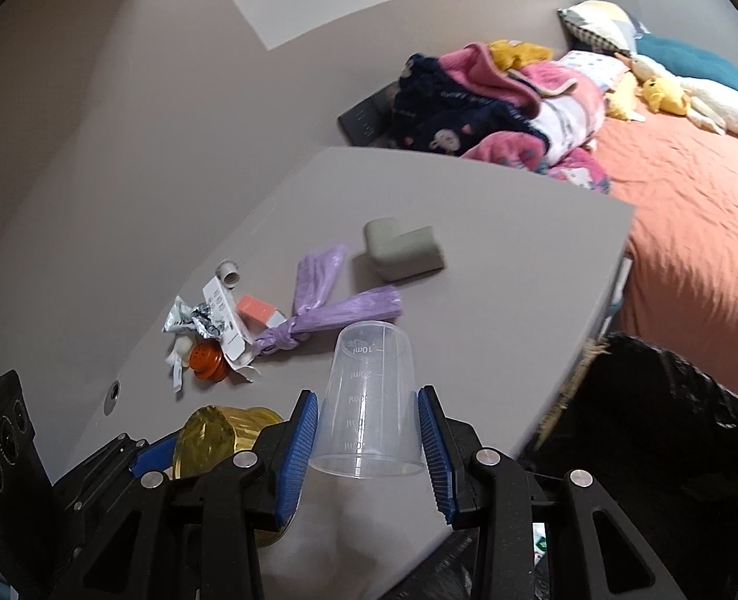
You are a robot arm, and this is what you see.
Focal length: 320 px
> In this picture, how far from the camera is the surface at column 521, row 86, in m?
0.369
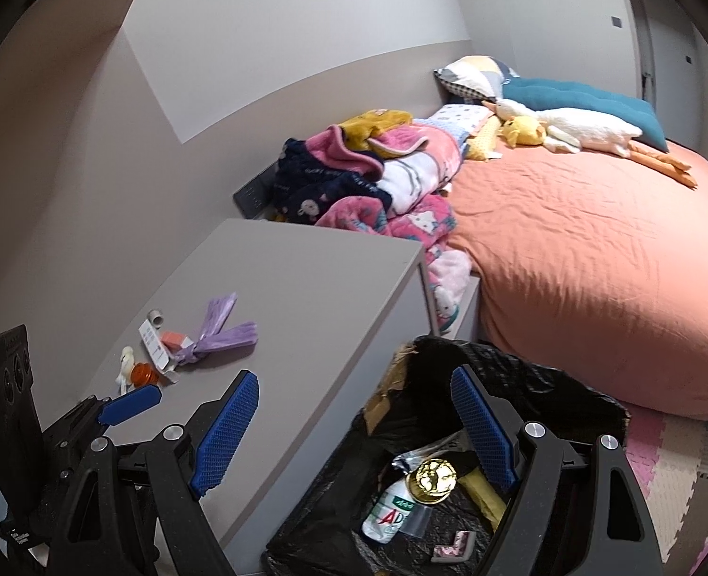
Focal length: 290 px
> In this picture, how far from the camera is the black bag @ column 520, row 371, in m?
0.299
